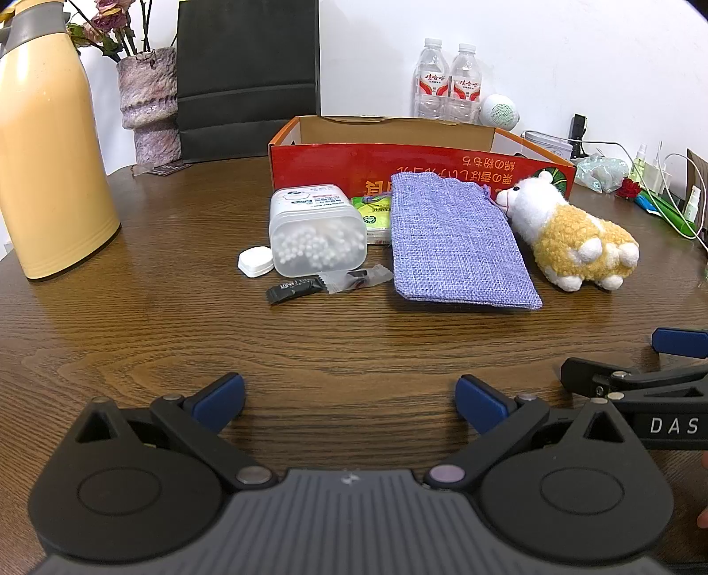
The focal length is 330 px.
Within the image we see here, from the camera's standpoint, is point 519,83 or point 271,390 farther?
point 519,83

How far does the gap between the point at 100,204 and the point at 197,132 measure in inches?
11.59

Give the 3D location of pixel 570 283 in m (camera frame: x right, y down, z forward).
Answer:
(0.164, -0.011, 0.211)

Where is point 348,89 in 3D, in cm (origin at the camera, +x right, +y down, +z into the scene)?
(-1.0, -40.5, 55.3)

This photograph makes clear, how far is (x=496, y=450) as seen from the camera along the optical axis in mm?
66

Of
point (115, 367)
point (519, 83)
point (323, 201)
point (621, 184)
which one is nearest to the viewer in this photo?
point (115, 367)

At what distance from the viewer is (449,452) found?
12.9 centimetres

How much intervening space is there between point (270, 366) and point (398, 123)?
1.433ft

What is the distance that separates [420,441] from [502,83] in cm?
69.9

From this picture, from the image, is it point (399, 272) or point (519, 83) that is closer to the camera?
point (399, 272)

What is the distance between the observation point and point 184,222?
309mm

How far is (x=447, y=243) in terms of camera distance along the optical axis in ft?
0.672

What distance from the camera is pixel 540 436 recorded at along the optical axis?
0.260 ft

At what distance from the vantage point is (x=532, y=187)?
0.241 metres

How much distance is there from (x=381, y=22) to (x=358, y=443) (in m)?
0.672

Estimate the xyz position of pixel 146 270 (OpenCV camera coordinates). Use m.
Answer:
(-0.173, -0.022, 0.238)

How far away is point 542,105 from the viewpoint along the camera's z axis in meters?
0.548

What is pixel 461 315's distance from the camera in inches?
7.88

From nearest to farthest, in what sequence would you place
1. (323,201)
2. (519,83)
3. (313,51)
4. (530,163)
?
1. (323,201)
2. (530,163)
3. (313,51)
4. (519,83)

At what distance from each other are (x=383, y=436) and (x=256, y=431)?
0.057 meters

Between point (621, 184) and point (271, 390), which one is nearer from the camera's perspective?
point (271, 390)

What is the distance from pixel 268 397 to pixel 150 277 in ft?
0.518

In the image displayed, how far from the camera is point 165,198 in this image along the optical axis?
373 millimetres
